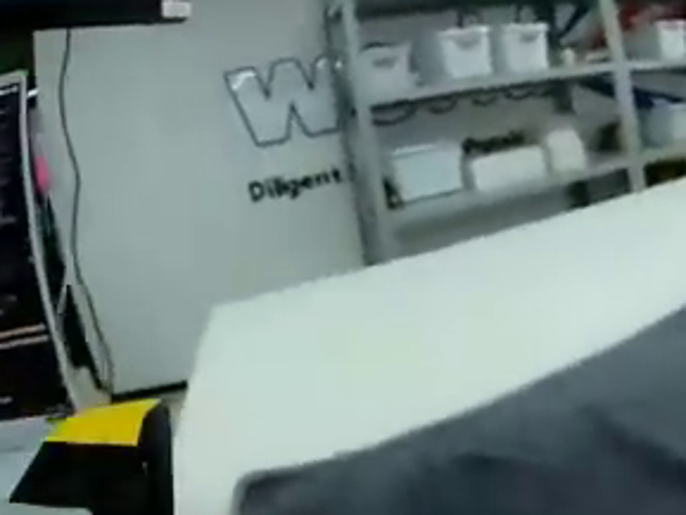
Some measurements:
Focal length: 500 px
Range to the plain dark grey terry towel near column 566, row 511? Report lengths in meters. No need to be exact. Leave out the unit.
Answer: 0.3
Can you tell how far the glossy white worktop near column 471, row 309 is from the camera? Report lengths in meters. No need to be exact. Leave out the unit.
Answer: 0.8
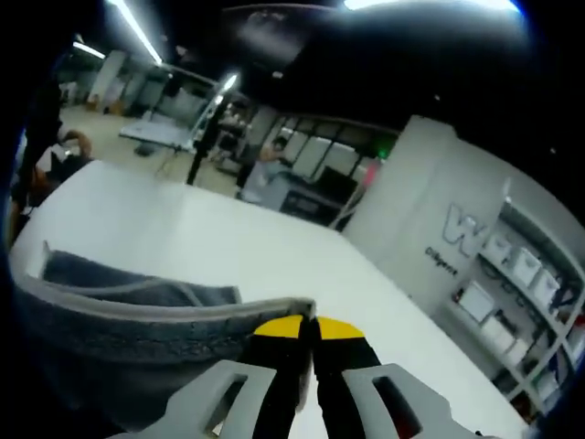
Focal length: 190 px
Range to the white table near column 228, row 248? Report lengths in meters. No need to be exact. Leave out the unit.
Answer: 0.4
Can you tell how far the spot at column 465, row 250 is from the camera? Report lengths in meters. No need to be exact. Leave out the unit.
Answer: 1.7
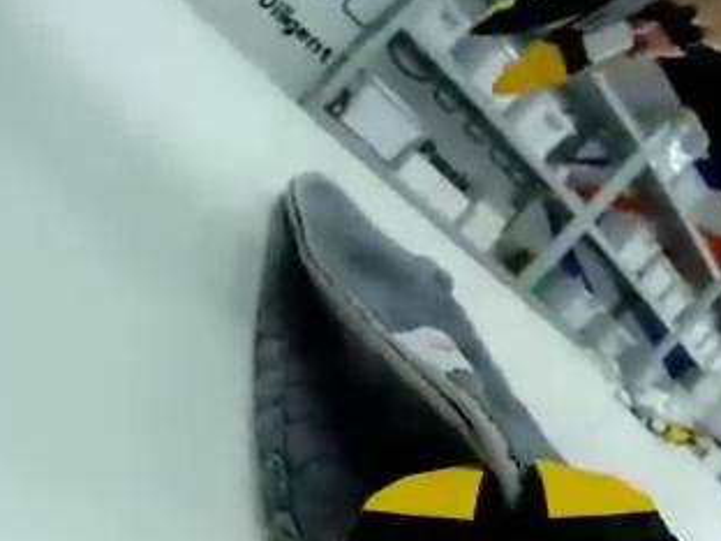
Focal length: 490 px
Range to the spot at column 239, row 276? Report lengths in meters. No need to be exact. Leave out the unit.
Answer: 0.2
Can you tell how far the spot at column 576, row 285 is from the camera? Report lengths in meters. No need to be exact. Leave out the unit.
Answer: 3.1
